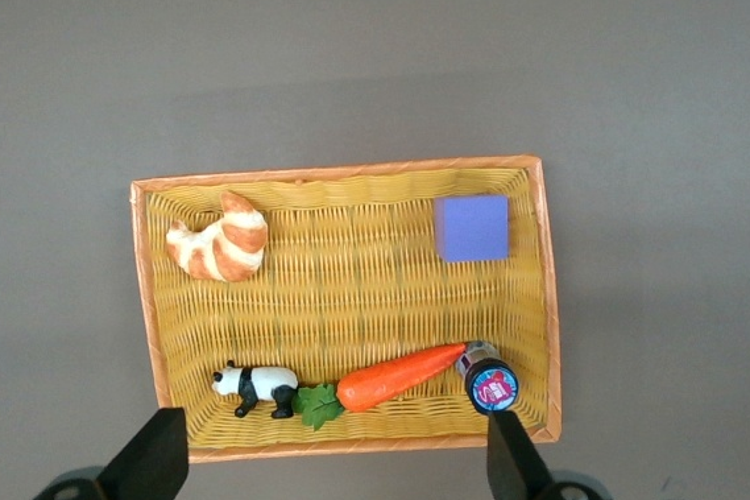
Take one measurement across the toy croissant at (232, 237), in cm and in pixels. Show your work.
True span ≈ 9.7 cm
Edges: (181, 267), (263, 219)
Span in pixels = √((263 - 181)² + (267 - 219)²) = 95 px
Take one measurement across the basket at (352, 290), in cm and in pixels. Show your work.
True span ≈ 39.6 cm
Edges: (145, 322), (555, 296)
Span in pixels = √((555 - 145)² + (322 - 296)²) = 411 px
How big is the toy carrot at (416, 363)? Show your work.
True span ≈ 14.1 cm
Edges: (339, 400), (460, 343)
Span in pixels = √((460 - 339)² + (400 - 343)²) = 134 px
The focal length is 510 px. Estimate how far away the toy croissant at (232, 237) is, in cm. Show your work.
Distance from the camera = focal length · true span / span in pixels = 510 · 9.7 / 95 = 52.1 cm
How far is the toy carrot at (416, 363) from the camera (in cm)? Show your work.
Distance from the camera = focal length · true span / span in pixels = 510 · 14.1 / 134 = 53.7 cm
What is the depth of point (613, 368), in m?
0.564
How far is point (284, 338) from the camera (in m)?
0.558
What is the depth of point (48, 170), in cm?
54.7
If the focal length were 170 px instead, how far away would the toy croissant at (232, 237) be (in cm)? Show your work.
Distance from the camera = focal length · true span / span in pixels = 170 · 9.7 / 95 = 17.4 cm
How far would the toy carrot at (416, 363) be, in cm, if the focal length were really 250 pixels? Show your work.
Distance from the camera = focal length · true span / span in pixels = 250 · 14.1 / 134 = 26.3 cm
